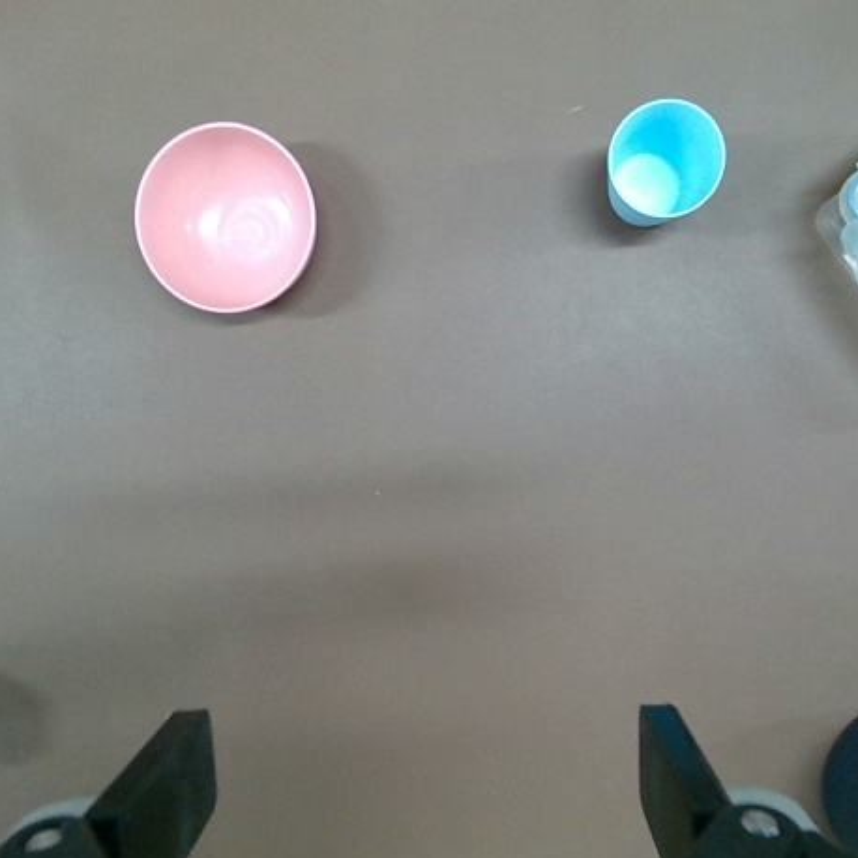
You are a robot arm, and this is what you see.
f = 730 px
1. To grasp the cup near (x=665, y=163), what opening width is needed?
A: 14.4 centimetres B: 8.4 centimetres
B
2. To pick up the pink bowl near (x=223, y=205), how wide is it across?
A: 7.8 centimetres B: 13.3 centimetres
B
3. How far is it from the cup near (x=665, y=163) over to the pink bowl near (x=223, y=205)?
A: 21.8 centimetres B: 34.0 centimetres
B
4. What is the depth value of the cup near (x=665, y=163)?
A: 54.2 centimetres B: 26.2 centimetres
A
